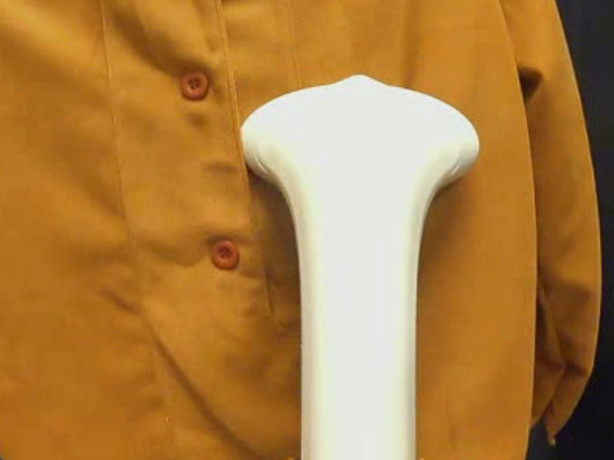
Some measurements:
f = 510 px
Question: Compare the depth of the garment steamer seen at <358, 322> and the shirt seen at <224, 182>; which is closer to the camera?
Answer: garment steamer

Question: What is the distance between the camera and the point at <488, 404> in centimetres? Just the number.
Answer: 27.6

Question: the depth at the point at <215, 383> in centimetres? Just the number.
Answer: 26.1

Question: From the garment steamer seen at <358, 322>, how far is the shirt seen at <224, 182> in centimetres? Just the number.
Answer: 15.3

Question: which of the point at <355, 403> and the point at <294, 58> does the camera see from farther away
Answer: point at <294, 58>

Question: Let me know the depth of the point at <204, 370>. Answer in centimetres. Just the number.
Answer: 26.2

